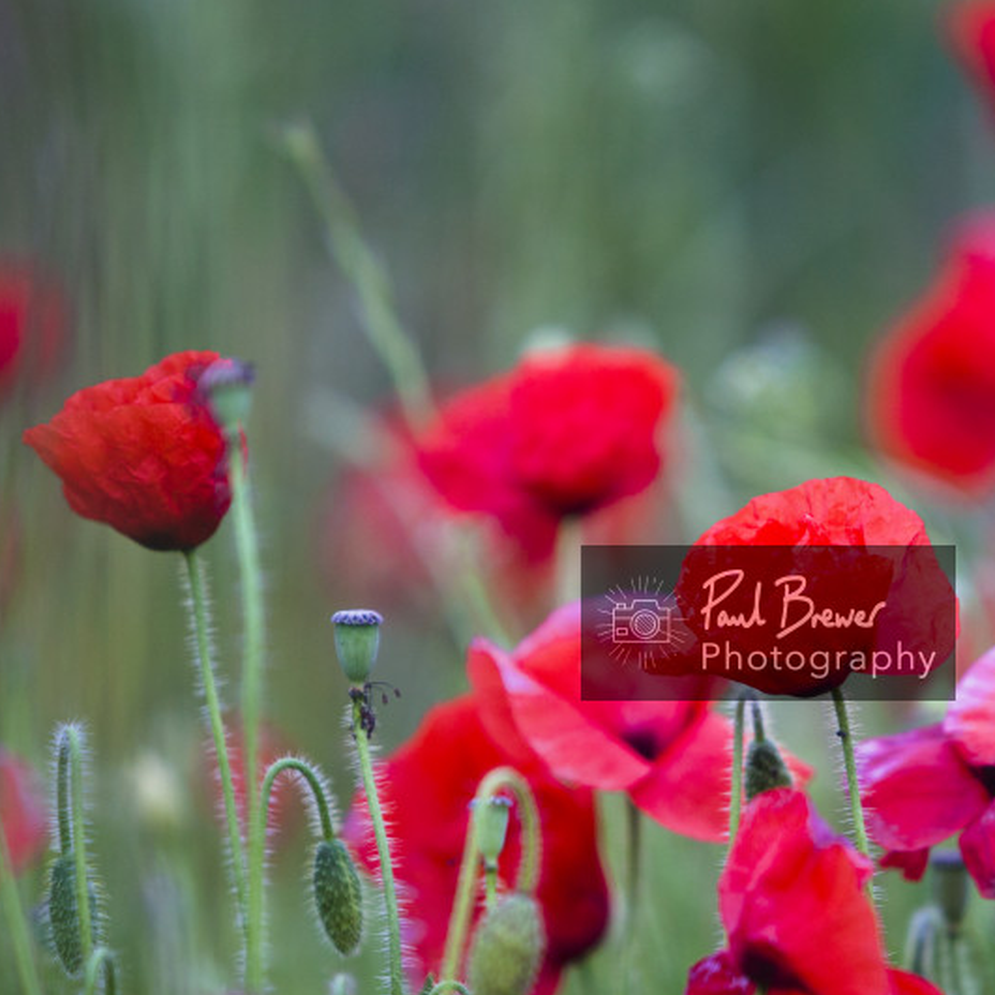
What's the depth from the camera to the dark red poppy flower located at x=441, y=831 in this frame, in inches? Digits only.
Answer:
18.1
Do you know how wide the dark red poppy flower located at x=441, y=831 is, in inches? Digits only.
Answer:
2.5
